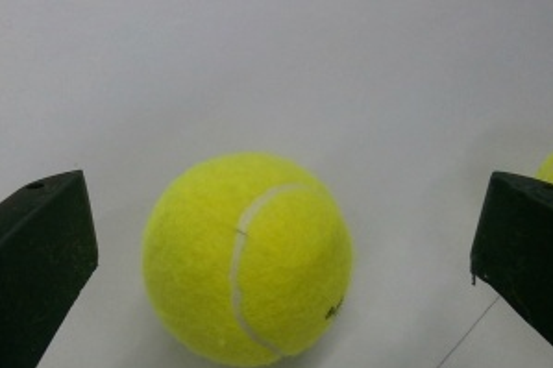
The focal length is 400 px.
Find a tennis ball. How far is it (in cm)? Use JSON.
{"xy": [246, 248], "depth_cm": 9.9}
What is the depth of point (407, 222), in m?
0.177
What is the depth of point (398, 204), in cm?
18.1
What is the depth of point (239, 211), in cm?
10.2
